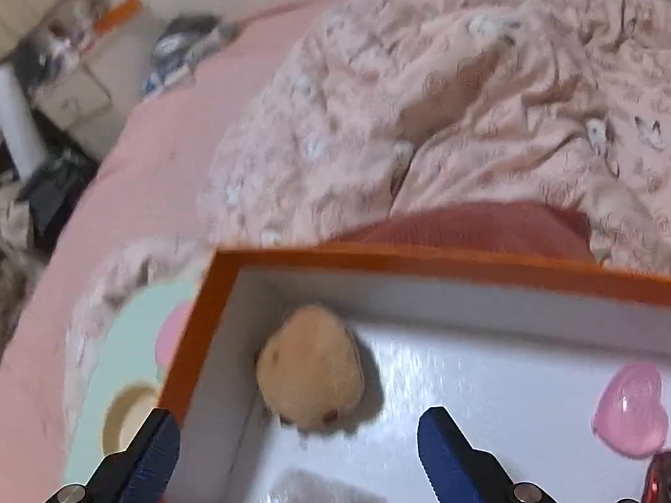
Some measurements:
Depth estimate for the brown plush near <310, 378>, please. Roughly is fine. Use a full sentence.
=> From where the picture was taken, the brown plush near <310, 378> is about 0.18 metres away.
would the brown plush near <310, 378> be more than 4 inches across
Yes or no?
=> No
